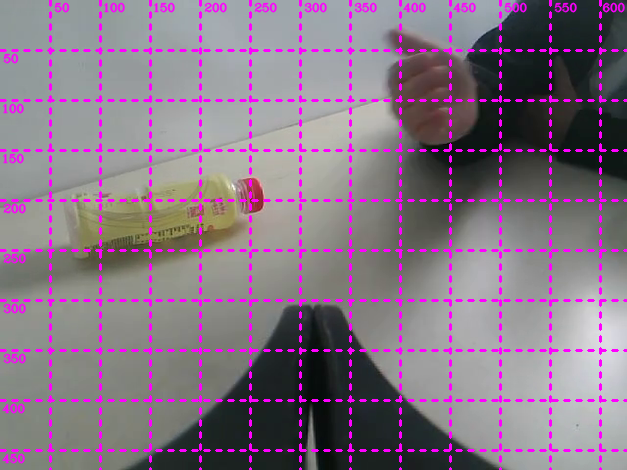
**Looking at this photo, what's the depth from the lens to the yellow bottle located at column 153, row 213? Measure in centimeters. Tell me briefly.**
Around 48.1 cm.

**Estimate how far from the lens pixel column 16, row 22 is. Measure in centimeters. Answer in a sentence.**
That's 50.2 cm.

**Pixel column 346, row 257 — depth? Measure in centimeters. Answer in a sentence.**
Its depth is about 51.4 cm.

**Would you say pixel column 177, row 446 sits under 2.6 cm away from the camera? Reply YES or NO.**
NO

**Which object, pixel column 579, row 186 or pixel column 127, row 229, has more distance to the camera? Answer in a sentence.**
I'd go with pixel column 579, row 186.

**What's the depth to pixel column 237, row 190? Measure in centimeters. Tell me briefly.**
53.2 cm or so.

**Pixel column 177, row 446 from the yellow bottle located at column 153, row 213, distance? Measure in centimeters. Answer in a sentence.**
The distance is about 44.2 cm.

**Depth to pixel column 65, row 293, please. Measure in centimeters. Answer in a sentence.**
It's 44.4 cm away.

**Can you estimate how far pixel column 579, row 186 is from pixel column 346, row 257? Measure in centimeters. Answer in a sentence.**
I'd say 39.8 cm.

